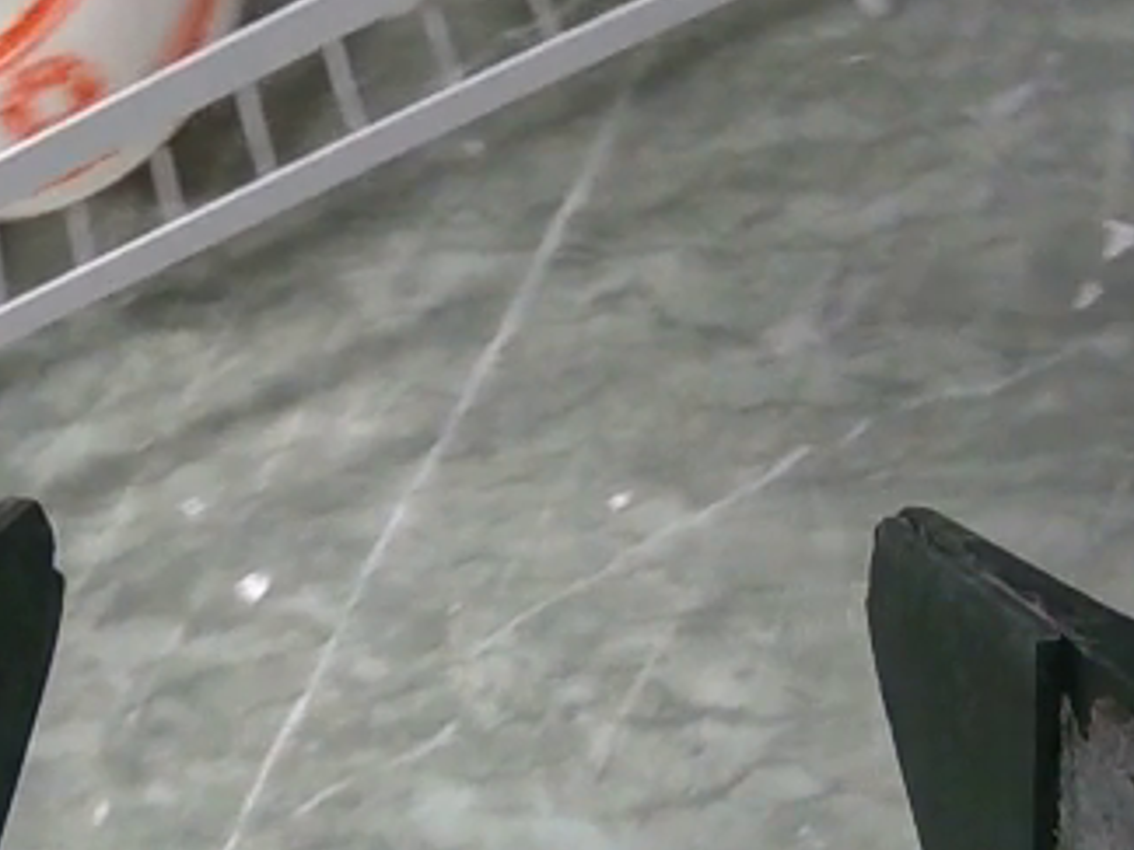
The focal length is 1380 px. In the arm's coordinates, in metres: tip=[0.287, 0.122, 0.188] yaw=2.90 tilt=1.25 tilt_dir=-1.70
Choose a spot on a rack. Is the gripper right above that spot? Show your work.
Rack: pixel (341, 78)
Going straight down, the gripper lands at: (755, 704)
Gap right in the picture ≈ -0.105 m
Gap up in the picture ≈ 0.175 m
Picture right, in the arm's axes = (cos(yaw), sin(yaw)) = (cos(2.90), sin(2.90)) = (-0.971, 0.239)
Picture up, in the arm's axes = (-sin(yaw), cos(yaw)) = (-0.239, -0.971)
Move = gap right × picture right + gap up × picture up = -0.105 × (-0.971, 0.239) + 0.175 × (-0.239, -0.971) = (0.060, -0.195) m
Target = tip + move = (0.287, 0.122) + (0.060, -0.195) = (0.347, -0.073) m
Distance to move = √(0.060² + (-0.195)²) = 0.204 m
Lined up (within 0.02 m)? 0.204 ≥ 0.02, so no
